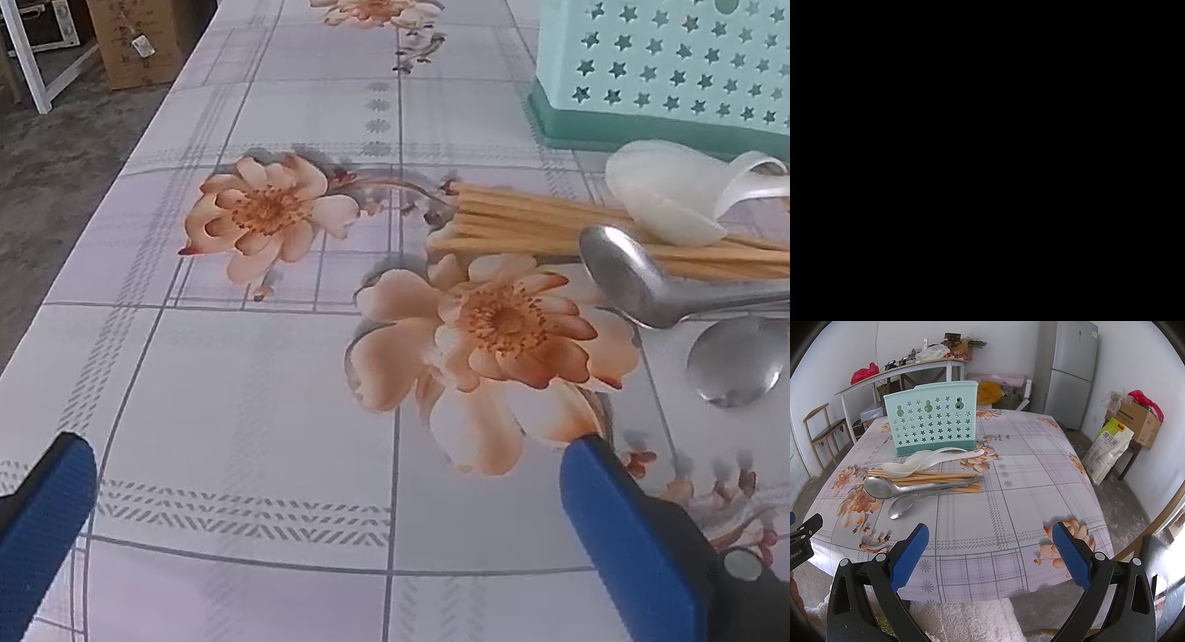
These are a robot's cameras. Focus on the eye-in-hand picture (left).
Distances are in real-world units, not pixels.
pixel column 460, row 592 to pixel column 403, row 287 dist: 12.1 centimeters
measured distance pixel column 539, row 150 to pixel column 161, row 330: 21.1 centimeters
depth reading for pixel column 185, row 533: 16.0 centimeters
viewer distance to pixel column 539, row 150: 29.5 centimeters
straight-line distance pixel column 104, row 11 to pixel column 185, row 533: 140.5 centimeters
pixel column 104, row 11 distance from lens: 111.9 centimeters
pixel column 403, row 287 depth estimate: 23.0 centimeters
